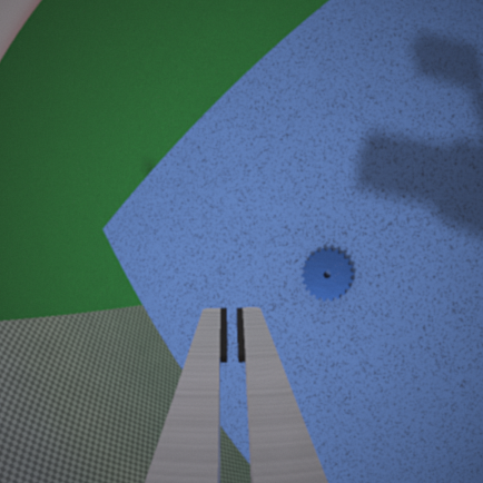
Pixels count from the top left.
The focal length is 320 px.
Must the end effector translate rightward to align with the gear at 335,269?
Yes
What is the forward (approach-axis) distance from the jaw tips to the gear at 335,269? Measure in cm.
15.3 cm
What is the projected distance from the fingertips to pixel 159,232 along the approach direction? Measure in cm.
26.8 cm
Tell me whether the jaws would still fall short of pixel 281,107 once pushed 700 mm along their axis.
No
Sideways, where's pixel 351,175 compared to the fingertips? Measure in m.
0.126 m right
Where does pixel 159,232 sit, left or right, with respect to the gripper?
Left
